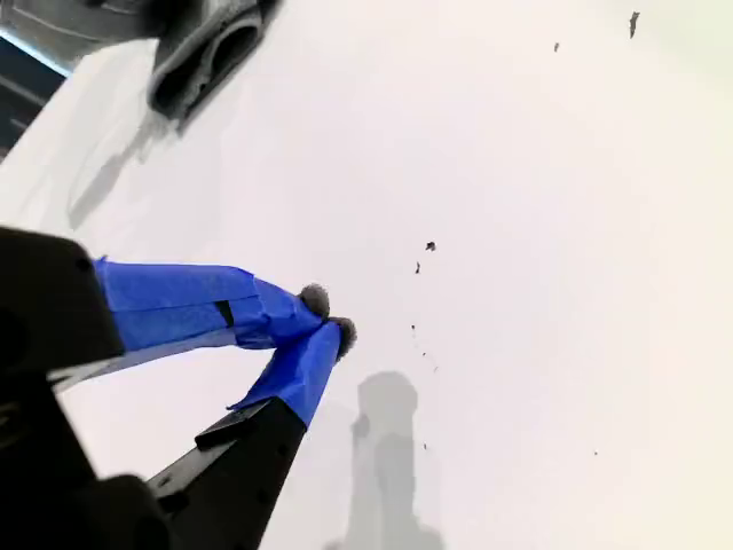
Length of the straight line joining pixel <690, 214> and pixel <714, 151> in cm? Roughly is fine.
2 centimetres
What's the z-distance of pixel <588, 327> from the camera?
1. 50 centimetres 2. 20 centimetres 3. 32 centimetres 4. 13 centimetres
4
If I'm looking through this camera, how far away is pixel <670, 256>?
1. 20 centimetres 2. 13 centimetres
2
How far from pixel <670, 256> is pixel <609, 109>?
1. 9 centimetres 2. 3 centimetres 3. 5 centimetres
3
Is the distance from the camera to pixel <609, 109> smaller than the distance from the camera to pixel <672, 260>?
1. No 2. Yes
1
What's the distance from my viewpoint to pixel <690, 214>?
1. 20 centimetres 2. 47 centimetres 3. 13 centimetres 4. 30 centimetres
3
